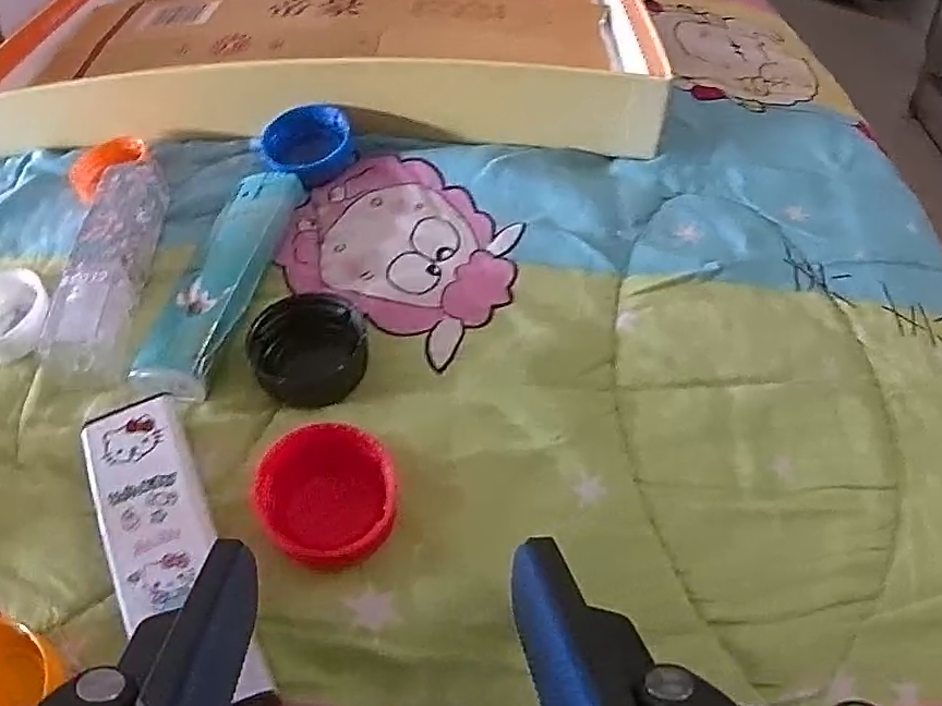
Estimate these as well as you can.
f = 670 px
Prompt: I'd like to know which is nearer the camera: the white box @ [155, 523] or the black cap @ [306, 345].
Response: the white box

Prompt: Tell me how wide the black cap @ [306, 345] is.
Response: 31 mm

Prompt: Measure the straight-line distance from the white box @ [155, 523] to the red cap @ [325, 484].
Response: 39 mm

Prompt: Give me the range from the camera to the red cap @ [325, 484].
Response: 148 mm

